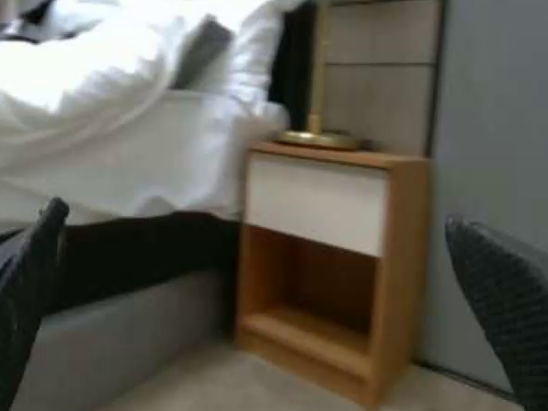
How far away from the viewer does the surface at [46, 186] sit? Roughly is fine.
It's roughly 72 centimeters from the lens.

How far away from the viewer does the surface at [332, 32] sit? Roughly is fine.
It's roughly 133 centimeters from the lens.

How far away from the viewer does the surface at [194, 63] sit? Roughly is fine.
It's roughly 114 centimeters from the lens.

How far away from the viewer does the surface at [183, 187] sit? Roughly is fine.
It's roughly 99 centimeters from the lens.

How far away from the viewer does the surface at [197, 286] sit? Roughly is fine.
It's roughly 115 centimeters from the lens.

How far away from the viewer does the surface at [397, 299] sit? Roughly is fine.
It's roughly 107 centimeters from the lens.

